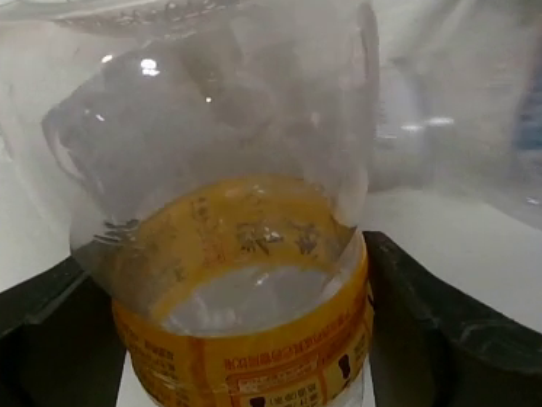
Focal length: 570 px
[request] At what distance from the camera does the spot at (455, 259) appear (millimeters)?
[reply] 199 millimeters
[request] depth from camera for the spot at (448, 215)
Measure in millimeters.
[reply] 192 millimeters
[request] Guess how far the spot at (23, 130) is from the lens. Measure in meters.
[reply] 0.170 meters
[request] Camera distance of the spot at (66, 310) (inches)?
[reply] 3.9 inches
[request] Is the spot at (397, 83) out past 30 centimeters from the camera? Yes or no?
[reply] No
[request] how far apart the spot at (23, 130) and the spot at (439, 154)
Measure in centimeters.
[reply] 13.0 centimeters
